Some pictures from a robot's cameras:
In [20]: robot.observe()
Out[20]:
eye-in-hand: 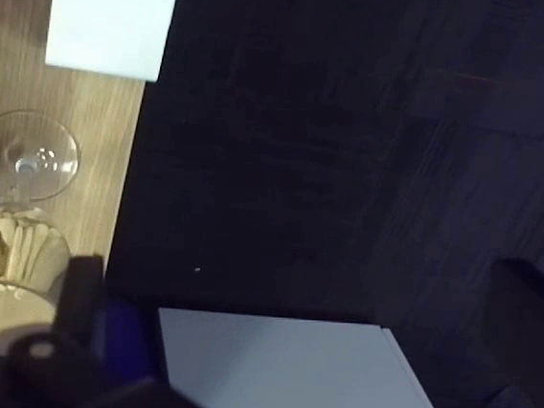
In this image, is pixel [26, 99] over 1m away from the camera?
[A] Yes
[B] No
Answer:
[B]
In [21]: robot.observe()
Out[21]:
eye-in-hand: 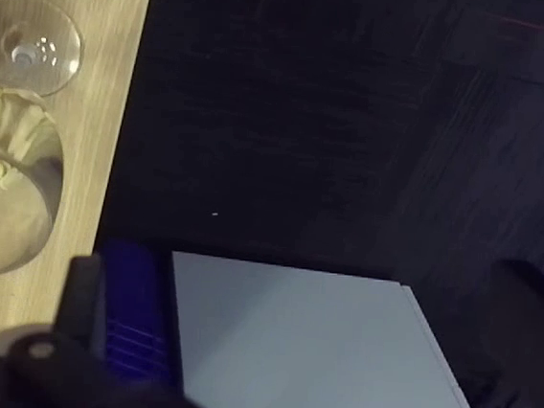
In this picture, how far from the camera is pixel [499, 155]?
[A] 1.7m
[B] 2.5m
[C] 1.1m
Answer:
[A]
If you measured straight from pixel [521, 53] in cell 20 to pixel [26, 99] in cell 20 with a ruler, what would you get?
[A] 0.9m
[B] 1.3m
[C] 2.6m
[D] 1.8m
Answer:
[B]
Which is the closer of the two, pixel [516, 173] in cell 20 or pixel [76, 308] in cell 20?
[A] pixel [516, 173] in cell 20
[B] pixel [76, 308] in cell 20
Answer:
[B]
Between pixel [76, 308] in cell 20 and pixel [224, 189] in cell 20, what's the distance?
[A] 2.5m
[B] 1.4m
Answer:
[B]
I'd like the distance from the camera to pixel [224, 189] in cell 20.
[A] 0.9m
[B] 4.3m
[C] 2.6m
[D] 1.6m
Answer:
[D]
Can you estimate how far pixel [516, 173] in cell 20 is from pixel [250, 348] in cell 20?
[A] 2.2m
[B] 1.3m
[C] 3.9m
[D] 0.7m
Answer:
[D]
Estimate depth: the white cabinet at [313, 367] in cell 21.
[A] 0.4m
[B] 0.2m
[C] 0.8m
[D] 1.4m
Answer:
[D]
